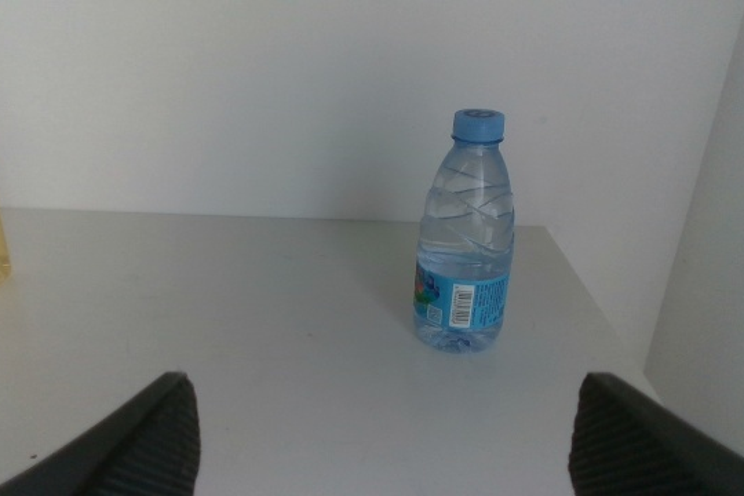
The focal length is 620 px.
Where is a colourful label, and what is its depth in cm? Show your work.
Position in the image: (459, 303)
Edge pixels: (415, 294), (503, 305)
Apparent size = sqrt((503 - 415)**2 + (305 - 294)**2) = 89 px
Physical size ~ 6.1 cm
Distance from the camera = focal length * physical size / apparent size = 620 * 6.1 / 89 = 42.5 cm
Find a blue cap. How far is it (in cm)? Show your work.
Position in the image: (477, 126)
Edge pixels: (453, 126), (503, 126)
Apparent size = 503 - 453 = 50 px
Physical size ~ 3.0 cm
Distance from the camera = focal length * physical size / apparent size = 620 * 3.0 / 50 = 37.2 cm
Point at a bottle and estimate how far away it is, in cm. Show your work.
Position in the image: (465, 239)
Edge pixels: (457, 352), (476, 109)
Apparent size = sqrt((476 - 457)**2 + (352 - 109)**2) = 244 px
Physical size ~ 16.8 cm
Distance from the camera = focal length * physical size / apparent size = 620 * 16.8 / 244 = 42.7 cm
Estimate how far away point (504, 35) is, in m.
0.577
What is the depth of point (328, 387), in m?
0.411
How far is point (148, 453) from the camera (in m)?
0.093
